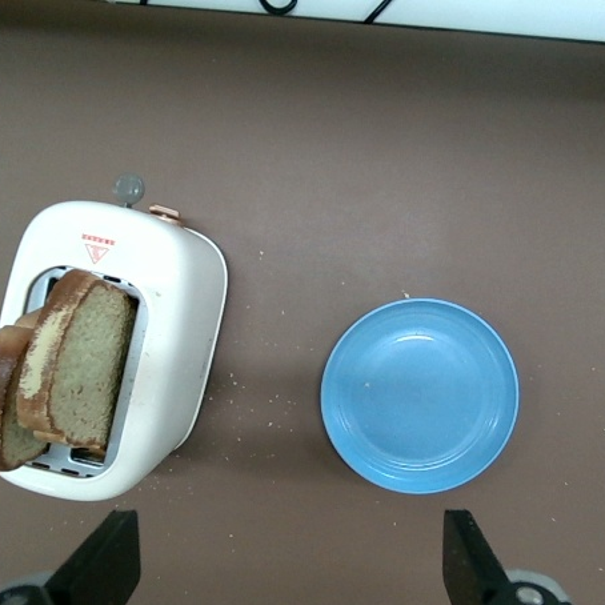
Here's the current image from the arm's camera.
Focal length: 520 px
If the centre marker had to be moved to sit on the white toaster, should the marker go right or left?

Left

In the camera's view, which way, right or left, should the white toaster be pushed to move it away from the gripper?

Left

